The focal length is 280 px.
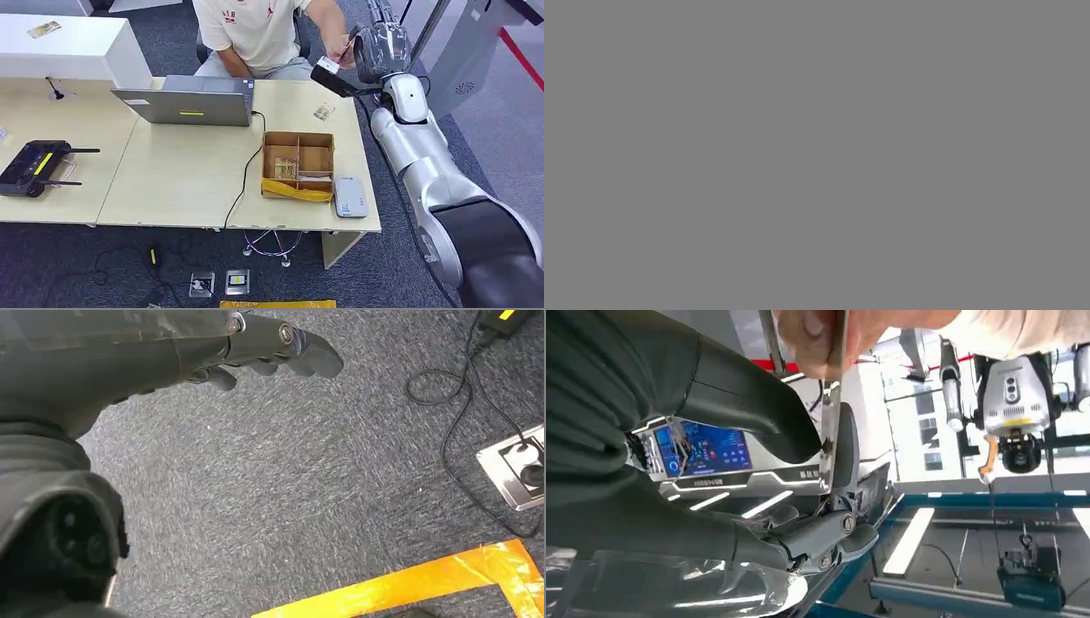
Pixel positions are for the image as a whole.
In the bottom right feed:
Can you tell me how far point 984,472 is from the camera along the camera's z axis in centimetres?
161.1

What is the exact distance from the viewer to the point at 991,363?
1496 millimetres

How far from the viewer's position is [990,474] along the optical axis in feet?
5.232

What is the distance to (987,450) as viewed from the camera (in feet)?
5.169

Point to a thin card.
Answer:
(831, 419)

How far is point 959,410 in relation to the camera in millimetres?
1650
